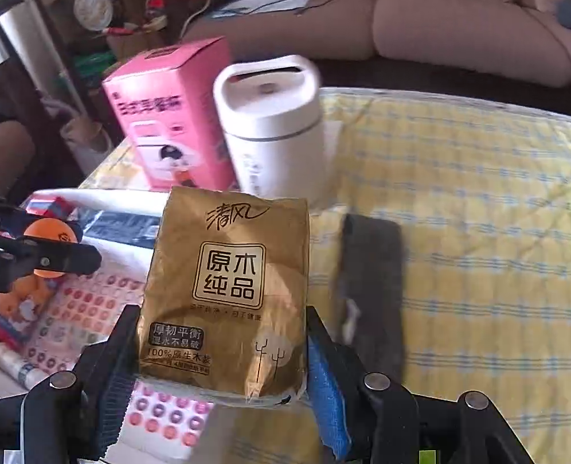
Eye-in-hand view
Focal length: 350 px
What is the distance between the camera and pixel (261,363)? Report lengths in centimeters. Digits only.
9.8

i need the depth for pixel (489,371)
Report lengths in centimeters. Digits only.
22.1

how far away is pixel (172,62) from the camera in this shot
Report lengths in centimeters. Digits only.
28.2

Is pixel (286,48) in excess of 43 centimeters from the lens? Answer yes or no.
Yes.

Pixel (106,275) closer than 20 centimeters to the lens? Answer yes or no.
No.

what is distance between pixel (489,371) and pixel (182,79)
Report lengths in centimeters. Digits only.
34.9

